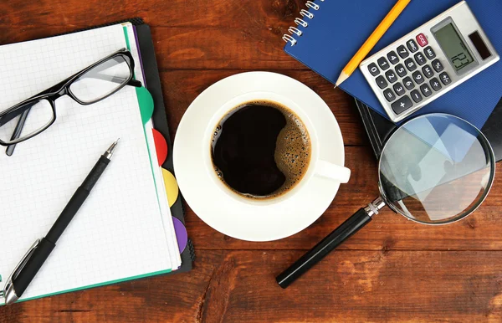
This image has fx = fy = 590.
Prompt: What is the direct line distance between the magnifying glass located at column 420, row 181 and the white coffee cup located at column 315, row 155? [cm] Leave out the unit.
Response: 11.0

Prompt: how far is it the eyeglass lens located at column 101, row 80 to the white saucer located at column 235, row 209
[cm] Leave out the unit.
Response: 15.4

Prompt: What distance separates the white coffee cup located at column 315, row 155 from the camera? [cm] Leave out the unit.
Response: 43.9

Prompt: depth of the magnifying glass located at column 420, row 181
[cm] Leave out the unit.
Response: 49.1

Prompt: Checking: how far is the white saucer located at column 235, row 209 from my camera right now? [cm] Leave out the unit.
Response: 48.4

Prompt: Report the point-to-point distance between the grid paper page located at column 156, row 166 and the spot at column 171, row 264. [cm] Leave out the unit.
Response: 8.5

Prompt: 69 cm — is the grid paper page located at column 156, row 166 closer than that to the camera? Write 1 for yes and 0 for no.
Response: 1

